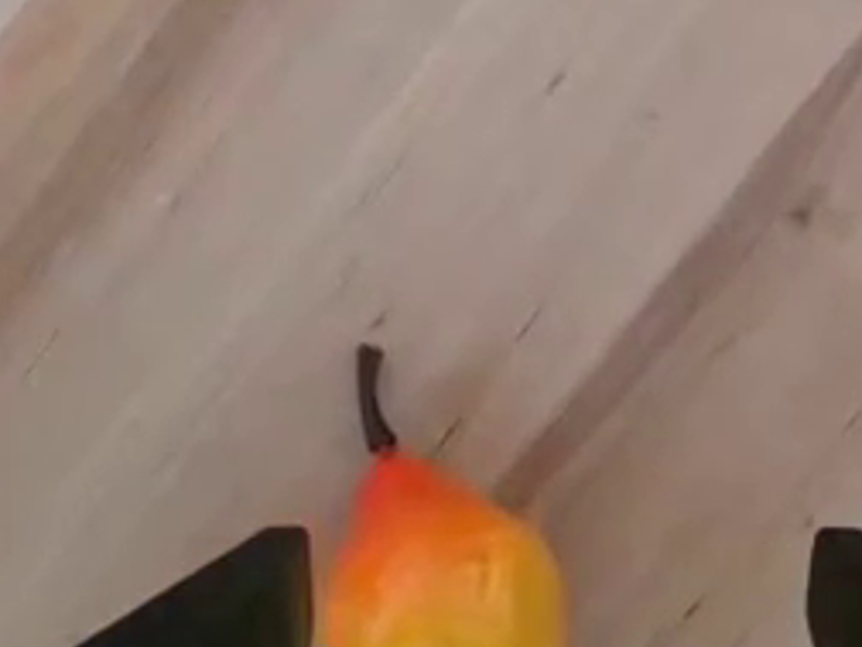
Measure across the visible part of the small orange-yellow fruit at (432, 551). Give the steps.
Actual span ≈ 2.6 cm
Edge pixels: (347, 537), (559, 572)
Span in the image = sqrt((559 - 347)^2 + (572 - 537)^2) = 215 px
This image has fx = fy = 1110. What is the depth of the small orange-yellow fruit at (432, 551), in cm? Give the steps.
Depth = focal length * actual span / span in the image = 1110 * 2.6 / 215 = 13.4 cm
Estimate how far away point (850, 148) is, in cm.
15.9
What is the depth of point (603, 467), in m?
0.16
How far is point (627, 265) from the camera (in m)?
0.16
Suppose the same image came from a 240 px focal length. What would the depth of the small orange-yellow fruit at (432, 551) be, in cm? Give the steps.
Depth = focal length * actual span / span in the image = 240 * 2.6 / 215 = 2.9 cm
